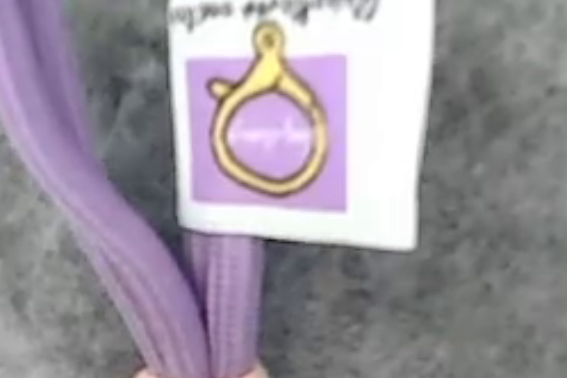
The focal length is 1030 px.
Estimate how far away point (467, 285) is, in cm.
12.3
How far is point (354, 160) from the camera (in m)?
0.103
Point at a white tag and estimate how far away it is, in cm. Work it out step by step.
Position in the image: (299, 19)
Edges: (171, 78), (429, 78)
Size in the image = 429 - 171 = 258 px
Real size ≈ 2.6 cm
Distance = focal length * real size / size in the image = 1030 * 2.6 / 258 = 10.4 cm
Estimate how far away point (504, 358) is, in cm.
12.6
